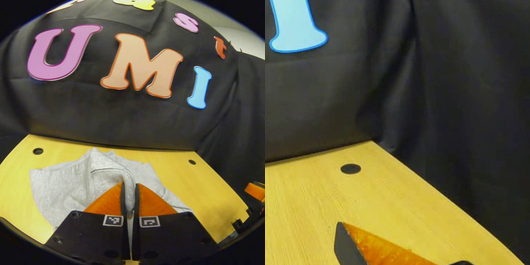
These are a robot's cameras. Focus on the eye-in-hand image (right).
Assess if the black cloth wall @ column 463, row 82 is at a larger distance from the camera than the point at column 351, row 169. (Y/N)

Y.

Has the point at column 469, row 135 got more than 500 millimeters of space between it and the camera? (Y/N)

Y.

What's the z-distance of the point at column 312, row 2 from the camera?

Roughly 60.4 centimeters.

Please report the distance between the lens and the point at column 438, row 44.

I'd say 96.0 centimeters.

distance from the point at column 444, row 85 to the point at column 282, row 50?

Approximately 67.8 centimeters.

